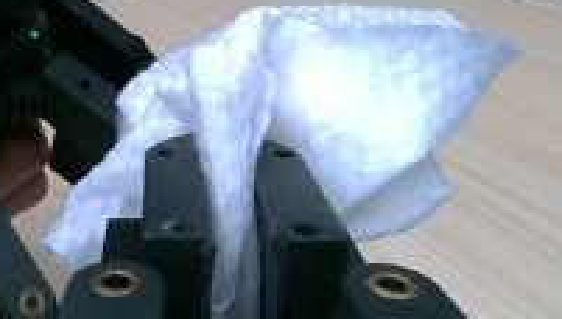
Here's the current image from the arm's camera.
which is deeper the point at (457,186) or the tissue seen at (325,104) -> My answer is the point at (457,186).
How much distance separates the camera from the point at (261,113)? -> Depth: 9.8cm.
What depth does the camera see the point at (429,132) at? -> The point at (429,132) sits about 11.2cm away.
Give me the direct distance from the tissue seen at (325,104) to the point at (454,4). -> Roughly 44.5cm.
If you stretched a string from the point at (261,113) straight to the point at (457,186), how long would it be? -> Just about 27.9cm.
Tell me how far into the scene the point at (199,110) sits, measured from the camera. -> About 9.5cm from the camera.
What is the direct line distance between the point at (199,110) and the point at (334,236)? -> That's roughly 3.2cm.
